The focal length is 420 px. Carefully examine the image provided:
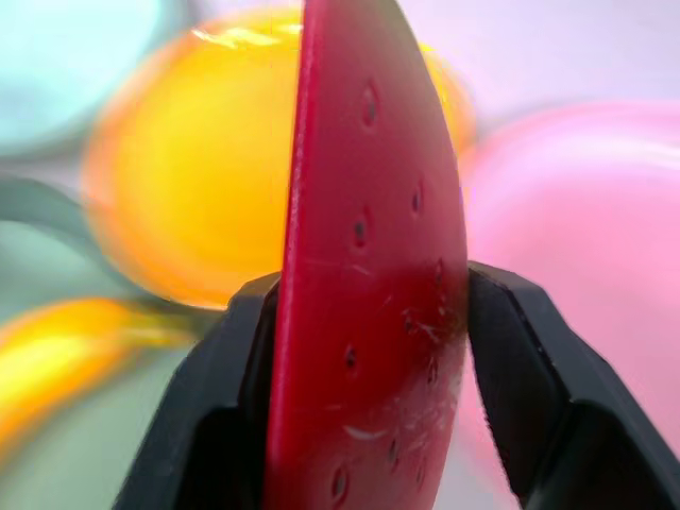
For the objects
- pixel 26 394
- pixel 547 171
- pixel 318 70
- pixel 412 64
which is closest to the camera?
pixel 318 70

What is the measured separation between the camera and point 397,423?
7.7 cm

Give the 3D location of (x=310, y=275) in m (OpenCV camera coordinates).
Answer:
(-0.003, 0.003, 0.059)

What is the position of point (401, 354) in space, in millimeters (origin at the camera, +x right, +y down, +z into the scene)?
(12, 18, 75)

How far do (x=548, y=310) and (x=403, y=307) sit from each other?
0.080 feet

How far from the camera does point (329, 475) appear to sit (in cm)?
6.3

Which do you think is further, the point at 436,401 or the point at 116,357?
the point at 116,357

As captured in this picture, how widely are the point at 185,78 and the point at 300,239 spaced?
9.90 inches

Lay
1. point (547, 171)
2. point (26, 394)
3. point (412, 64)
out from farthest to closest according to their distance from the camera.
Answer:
point (547, 171), point (26, 394), point (412, 64)

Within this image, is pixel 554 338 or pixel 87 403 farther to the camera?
pixel 87 403

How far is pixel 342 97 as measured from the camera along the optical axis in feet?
0.206

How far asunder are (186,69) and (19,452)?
9.00 inches

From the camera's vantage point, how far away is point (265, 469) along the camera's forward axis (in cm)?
5.9

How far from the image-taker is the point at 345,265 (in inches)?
2.51

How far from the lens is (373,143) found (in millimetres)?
69

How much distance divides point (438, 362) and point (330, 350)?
0.036 meters

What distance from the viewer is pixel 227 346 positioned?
0.065m

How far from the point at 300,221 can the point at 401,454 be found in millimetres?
51

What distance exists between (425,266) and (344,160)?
0.028 meters

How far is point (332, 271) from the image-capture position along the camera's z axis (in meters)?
0.062

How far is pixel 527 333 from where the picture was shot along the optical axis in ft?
0.224

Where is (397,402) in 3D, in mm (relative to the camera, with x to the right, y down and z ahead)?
(11, 27, 76)
